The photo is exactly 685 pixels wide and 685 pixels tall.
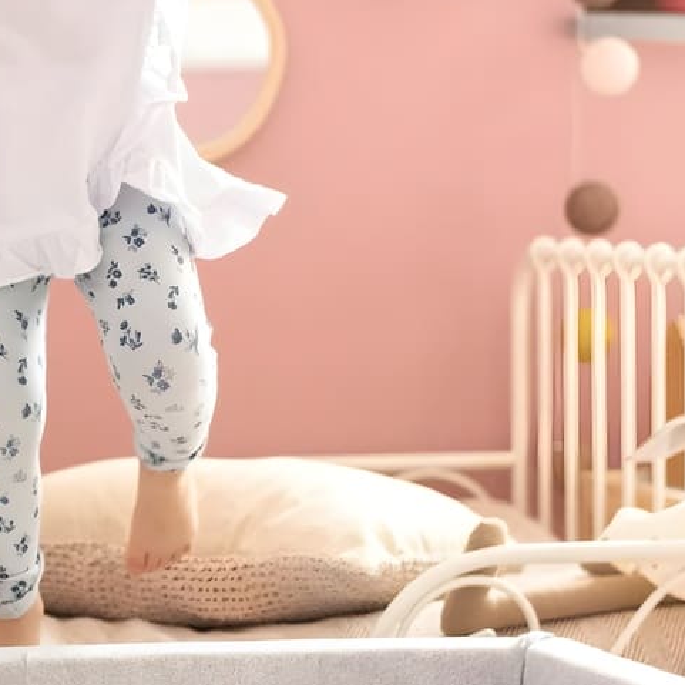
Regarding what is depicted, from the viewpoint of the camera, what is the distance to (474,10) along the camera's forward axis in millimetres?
3022

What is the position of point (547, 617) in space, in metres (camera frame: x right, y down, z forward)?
(0.22, 0.30, 2.14)

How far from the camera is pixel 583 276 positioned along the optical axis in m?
3.20

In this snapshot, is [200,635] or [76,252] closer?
[76,252]

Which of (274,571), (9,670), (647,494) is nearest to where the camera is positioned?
(9,670)

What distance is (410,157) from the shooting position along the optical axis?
3021 mm

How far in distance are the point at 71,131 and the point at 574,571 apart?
3.57 feet

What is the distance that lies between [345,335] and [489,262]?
256 mm

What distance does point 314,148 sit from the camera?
2986 mm

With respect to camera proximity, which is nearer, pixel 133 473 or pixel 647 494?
pixel 133 473

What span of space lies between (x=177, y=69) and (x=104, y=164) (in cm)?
11

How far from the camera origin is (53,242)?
1.44 m

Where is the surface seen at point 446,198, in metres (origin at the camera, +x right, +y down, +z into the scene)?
(0.16, -0.23, 3.04)

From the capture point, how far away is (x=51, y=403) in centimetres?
294

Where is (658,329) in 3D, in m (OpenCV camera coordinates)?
(0.41, -0.02, 2.52)

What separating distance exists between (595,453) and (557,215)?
53 cm

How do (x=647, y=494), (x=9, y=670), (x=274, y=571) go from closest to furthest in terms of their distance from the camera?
(x=9, y=670) → (x=274, y=571) → (x=647, y=494)

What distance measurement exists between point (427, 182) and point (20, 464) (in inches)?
62.5

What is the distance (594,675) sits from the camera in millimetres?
1397

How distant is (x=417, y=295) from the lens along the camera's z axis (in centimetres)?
305

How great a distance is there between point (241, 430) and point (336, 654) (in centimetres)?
157

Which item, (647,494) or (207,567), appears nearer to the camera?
(207,567)

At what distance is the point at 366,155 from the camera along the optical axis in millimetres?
3007
